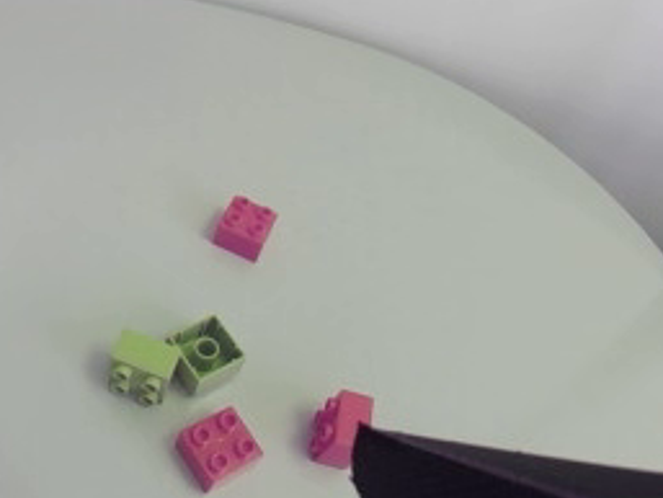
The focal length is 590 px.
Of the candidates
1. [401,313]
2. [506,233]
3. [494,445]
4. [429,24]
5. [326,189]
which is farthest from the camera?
[429,24]

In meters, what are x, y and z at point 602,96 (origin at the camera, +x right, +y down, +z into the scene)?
(0.360, -0.195, 0.688)

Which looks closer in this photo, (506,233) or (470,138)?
(506,233)

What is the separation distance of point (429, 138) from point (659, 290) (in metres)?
0.290

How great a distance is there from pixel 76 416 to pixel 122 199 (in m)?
0.159

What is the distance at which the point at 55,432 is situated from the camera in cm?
26.4

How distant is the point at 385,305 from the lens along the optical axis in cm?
39.7

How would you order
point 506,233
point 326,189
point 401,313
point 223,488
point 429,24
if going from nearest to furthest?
point 223,488
point 401,313
point 326,189
point 506,233
point 429,24

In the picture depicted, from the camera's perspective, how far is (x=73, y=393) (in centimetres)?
28.1

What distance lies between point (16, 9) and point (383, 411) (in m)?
0.502

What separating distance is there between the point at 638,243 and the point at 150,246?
1.677 ft

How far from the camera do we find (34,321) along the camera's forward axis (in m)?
0.298

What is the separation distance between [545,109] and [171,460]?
24.84 inches

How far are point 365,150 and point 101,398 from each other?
309 millimetres

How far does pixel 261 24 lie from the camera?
1.955 ft

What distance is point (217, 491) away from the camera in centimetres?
27.8

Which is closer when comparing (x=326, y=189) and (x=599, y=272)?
(x=326, y=189)

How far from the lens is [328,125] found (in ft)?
1.668

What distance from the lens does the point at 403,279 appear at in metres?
0.419

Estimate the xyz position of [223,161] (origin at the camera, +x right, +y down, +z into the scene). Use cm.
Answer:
(-8.0, -6.6, 43.3)

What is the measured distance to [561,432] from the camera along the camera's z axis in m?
0.385

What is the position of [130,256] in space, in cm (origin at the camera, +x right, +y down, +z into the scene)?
(-12.4, 0.4, 35.0)

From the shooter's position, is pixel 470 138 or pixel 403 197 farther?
pixel 470 138
